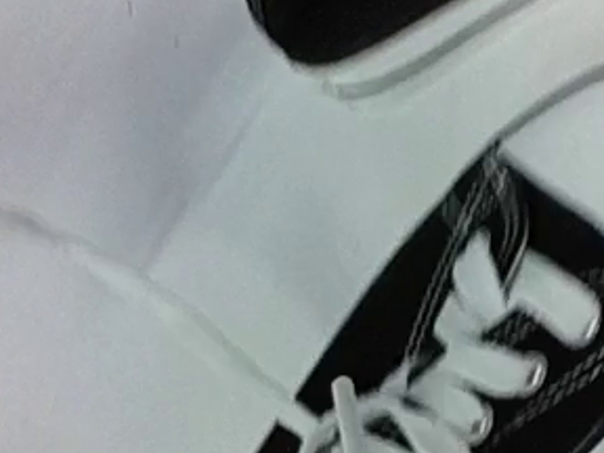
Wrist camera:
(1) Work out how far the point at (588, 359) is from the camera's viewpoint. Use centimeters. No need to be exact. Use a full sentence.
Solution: The range from the camera to the point at (588, 359) is 14 cm.
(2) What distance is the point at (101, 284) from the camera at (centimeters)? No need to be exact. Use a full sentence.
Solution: The point at (101, 284) lies at roughly 33 cm from the camera.
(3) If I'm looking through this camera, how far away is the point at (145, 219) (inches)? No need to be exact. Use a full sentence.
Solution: Along the camera's viewing axis, the point at (145, 219) is 13 in out.
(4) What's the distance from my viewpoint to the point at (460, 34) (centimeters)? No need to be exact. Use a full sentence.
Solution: From the lens, the point at (460, 34) is about 24 cm away.
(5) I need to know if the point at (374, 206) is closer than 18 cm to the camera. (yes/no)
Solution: No
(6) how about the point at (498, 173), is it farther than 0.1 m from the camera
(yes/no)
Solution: Yes
